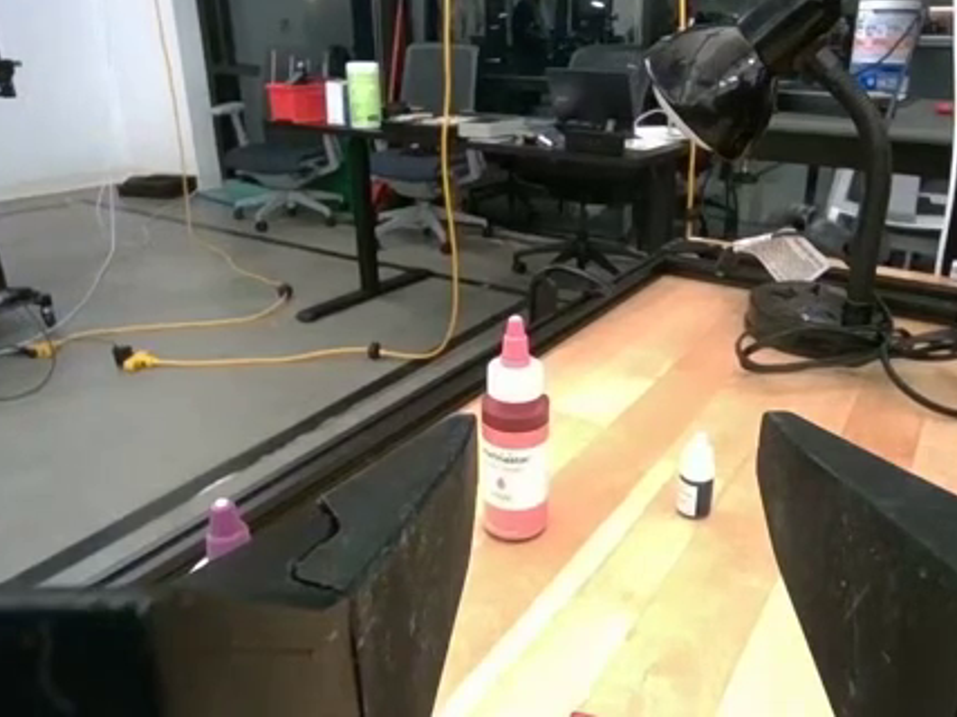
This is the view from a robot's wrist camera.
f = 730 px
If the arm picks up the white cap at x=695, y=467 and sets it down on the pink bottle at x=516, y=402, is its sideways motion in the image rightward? no
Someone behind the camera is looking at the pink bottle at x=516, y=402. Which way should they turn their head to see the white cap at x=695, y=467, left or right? right
